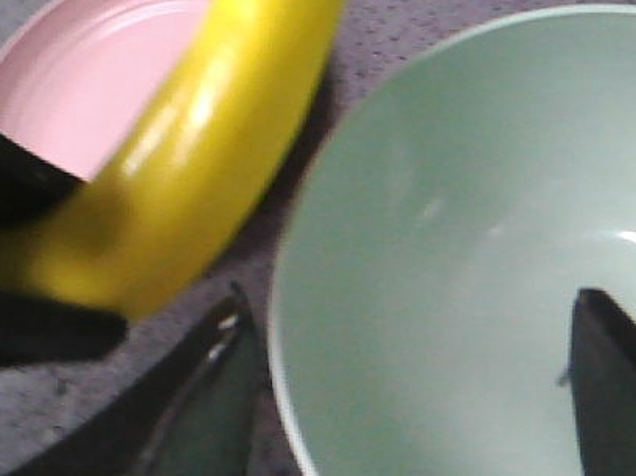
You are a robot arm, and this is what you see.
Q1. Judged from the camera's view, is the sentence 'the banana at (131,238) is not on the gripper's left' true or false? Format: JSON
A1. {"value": "false"}

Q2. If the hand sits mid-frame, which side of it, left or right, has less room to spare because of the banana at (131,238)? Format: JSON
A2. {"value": "left"}

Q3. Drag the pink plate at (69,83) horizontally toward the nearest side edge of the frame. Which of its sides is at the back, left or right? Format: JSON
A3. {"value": "right"}

